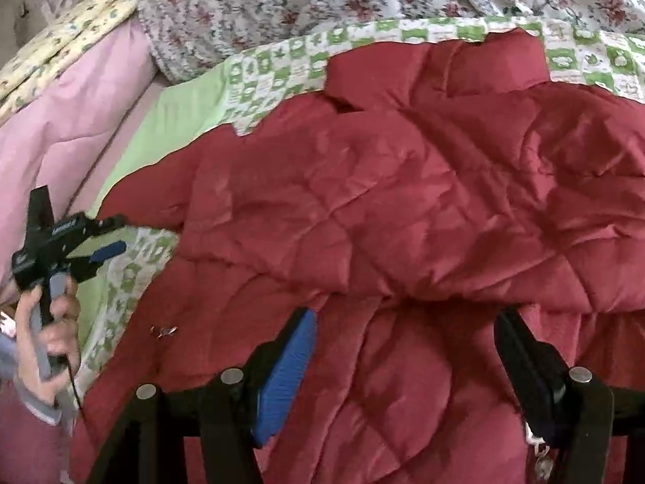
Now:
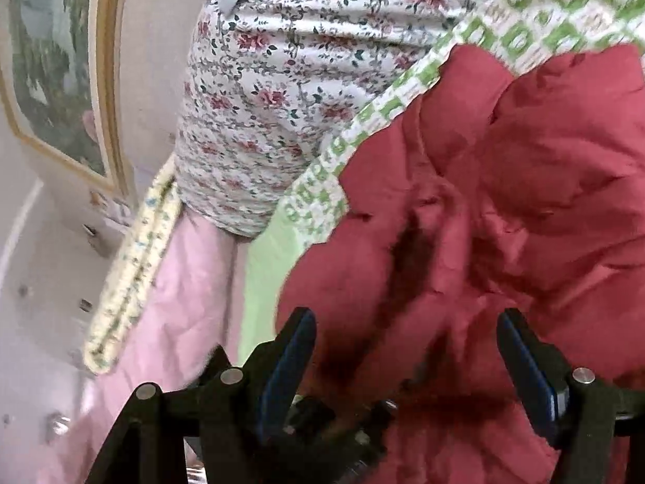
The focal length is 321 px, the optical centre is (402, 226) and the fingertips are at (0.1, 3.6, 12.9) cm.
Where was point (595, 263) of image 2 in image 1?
[605, 223]
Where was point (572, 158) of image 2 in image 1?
[622, 146]
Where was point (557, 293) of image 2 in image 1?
[568, 234]
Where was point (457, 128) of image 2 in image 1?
[493, 81]
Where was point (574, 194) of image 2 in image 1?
[608, 170]
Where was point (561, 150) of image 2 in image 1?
[617, 137]
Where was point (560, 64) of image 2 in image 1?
[604, 94]
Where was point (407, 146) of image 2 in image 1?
[426, 70]
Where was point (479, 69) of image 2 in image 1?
[533, 56]
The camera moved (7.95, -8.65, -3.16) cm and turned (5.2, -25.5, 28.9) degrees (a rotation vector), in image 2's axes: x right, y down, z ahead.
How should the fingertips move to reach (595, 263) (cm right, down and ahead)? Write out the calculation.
Match in image 1: (605, 223)
Lens distortion: too large to triangulate
Depth ≈ 13.6 cm
Right of the camera ≈ 9.5 cm
Down from the camera ≈ 1.8 cm
Offset = (right, down, depth) - fingertips = (9.5, 1.8, 13.6) - (0.1, 3.6, 12.9) = (9.4, -1.8, 0.7) cm
Would closing now pinch that exact spot? no
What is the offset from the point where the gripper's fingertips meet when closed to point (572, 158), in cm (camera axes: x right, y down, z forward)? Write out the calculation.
Match in image 1: (622, 146)
Lens distortion: too large to triangulate
Depth ≈ 13.8 cm
Right of the camera ≈ 8.3 cm
Down from the camera ≈ -3.3 cm
Offset = (right, down, depth) - fingertips = (8.3, -3.3, 13.8) - (0.1, 3.6, 12.9) = (8.2, -6.9, 0.9) cm
Would closing now pinch that exact spot? no
